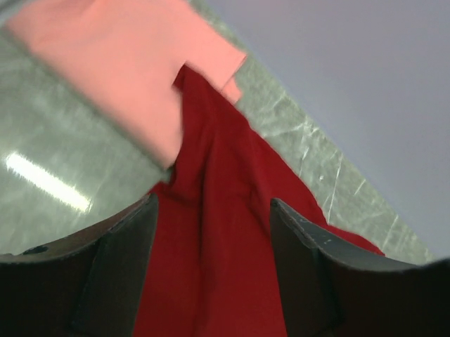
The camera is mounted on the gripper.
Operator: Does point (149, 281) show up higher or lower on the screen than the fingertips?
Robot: lower
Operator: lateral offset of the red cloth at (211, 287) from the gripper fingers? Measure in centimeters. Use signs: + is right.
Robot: -1.1
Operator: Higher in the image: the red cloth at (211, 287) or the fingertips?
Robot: the fingertips
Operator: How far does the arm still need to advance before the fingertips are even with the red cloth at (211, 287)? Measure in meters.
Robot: 0.034
